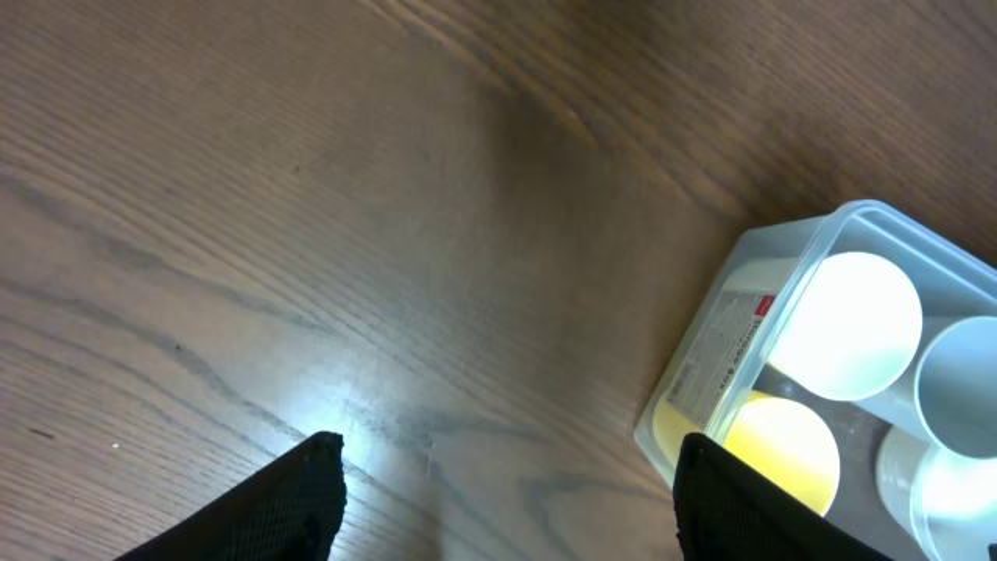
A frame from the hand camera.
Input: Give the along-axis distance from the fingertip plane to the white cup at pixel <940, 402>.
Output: 14.4 cm
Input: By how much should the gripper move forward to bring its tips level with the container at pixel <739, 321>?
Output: 16.5 cm
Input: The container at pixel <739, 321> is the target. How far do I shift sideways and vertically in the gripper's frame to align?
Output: Right 12.8 cm, down 6.7 cm
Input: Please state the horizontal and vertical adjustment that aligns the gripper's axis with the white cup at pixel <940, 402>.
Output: Right 23.7 cm, down 10.6 cm
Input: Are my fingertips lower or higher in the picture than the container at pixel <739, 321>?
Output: Lower
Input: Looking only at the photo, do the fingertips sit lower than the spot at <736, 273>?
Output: Yes
